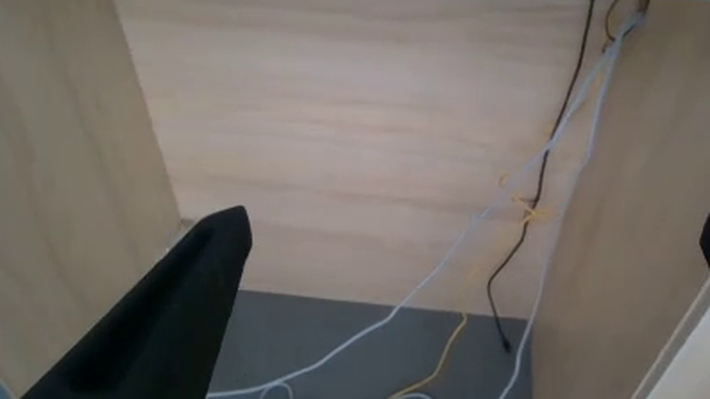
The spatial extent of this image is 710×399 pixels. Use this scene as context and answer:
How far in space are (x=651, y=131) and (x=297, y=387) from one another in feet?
2.60

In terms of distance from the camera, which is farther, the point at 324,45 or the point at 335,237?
the point at 335,237

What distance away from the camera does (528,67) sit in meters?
0.85

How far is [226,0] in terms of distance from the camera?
877 mm

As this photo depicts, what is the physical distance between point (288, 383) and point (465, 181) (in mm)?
512

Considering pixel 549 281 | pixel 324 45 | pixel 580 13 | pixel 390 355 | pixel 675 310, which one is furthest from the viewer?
pixel 390 355

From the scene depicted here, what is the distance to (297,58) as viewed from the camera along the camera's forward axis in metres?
0.92

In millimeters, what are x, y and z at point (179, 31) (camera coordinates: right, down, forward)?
(-246, -238, 923)

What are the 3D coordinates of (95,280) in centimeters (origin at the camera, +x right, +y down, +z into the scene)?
(-37.8, 12.2, 93.6)

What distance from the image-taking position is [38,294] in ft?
2.70

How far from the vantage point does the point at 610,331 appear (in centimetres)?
69.5

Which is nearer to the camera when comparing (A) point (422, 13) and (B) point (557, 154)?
(A) point (422, 13)

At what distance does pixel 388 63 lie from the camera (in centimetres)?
89.0

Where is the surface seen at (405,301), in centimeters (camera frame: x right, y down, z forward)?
(10.7, 21.6, 124.1)

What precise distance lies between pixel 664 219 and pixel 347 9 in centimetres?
50.7

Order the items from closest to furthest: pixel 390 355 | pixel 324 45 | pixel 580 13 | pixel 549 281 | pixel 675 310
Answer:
pixel 675 310 → pixel 580 13 → pixel 324 45 → pixel 549 281 → pixel 390 355

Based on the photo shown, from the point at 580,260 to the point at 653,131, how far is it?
288mm

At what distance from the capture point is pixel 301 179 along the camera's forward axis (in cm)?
107.2

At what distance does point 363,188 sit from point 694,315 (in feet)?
2.13

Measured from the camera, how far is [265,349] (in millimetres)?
1195

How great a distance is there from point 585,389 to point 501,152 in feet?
1.28

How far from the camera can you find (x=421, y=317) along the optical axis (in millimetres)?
1215
